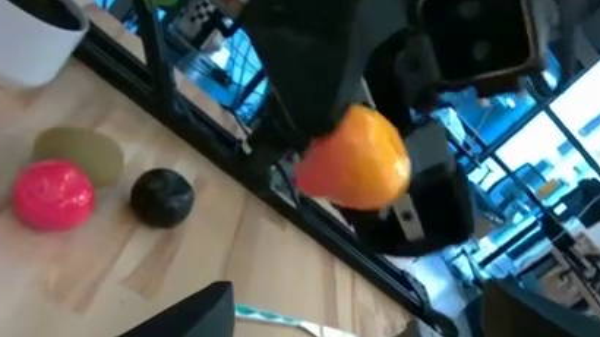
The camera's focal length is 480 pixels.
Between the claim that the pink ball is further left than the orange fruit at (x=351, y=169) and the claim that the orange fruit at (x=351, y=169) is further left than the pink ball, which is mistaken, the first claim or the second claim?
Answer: the second claim
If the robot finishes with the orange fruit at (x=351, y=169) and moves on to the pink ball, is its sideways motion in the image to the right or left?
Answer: left
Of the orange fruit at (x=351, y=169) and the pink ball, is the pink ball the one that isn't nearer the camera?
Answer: yes
